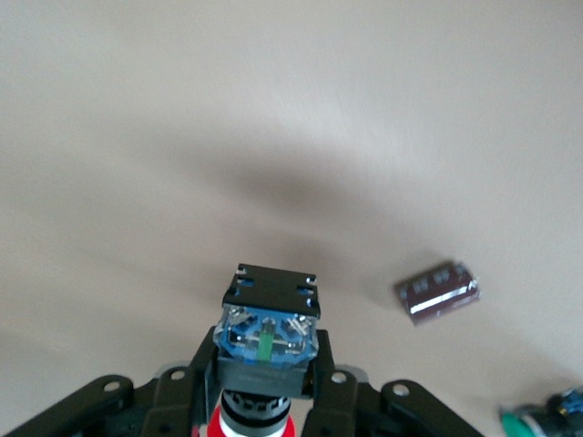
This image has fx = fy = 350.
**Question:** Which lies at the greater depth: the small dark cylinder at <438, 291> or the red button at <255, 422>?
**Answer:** the small dark cylinder

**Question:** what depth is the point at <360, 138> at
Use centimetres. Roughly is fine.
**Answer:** roughly 25 centimetres

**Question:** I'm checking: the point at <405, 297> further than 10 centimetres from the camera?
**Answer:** yes

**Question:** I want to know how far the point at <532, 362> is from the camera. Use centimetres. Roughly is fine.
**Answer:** roughly 28 centimetres

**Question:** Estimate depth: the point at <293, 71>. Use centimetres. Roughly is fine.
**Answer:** roughly 24 centimetres

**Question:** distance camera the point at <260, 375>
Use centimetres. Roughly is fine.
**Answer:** roughly 13 centimetres

